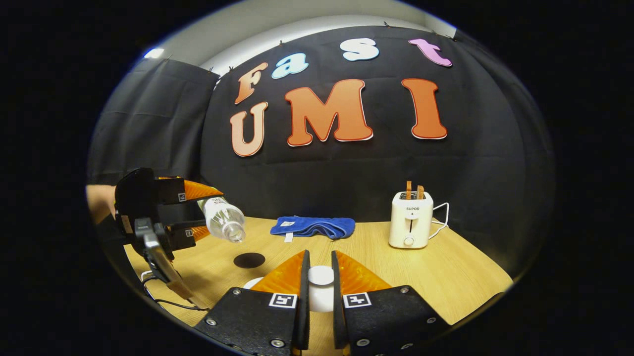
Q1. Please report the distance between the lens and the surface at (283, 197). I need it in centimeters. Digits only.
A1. 68.3

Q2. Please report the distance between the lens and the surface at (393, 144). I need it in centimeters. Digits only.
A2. 48.7

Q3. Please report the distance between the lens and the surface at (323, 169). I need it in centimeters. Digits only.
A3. 60.1

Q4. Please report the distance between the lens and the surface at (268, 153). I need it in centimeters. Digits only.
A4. 67.1

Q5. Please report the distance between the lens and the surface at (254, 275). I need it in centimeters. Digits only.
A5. 28.8

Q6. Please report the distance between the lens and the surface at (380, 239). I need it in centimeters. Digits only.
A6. 44.2

